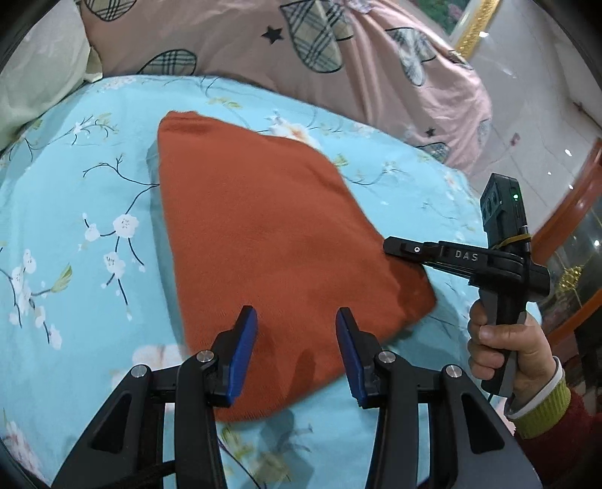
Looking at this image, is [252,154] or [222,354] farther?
[252,154]

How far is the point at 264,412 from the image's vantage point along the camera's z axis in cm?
11.5

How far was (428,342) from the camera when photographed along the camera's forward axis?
0.22 meters

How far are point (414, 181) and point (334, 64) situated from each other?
33.3 cm

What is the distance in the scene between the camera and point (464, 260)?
156 millimetres

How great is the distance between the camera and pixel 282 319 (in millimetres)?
146

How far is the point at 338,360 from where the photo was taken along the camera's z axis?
149 millimetres

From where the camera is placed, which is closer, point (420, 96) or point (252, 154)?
point (252, 154)

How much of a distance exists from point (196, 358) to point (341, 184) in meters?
0.26

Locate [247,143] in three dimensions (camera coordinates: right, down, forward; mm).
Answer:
(-61, -135, 261)

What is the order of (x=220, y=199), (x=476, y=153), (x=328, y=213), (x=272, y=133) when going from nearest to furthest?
(x=220, y=199) → (x=328, y=213) → (x=272, y=133) → (x=476, y=153)

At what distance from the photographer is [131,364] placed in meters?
0.11

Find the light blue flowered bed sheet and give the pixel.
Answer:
(75, 188)

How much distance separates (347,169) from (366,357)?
1.249ft

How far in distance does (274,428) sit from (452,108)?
0.92m

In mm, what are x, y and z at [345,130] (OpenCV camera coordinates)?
(117, -291, 491)

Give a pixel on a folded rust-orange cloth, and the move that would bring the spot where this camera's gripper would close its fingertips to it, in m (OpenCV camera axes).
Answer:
(263, 233), offset (-0.025, -0.050, 0.049)

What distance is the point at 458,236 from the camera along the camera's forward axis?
1.393 feet

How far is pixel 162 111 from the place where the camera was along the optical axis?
0.27 meters

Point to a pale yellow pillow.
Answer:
(38, 75)
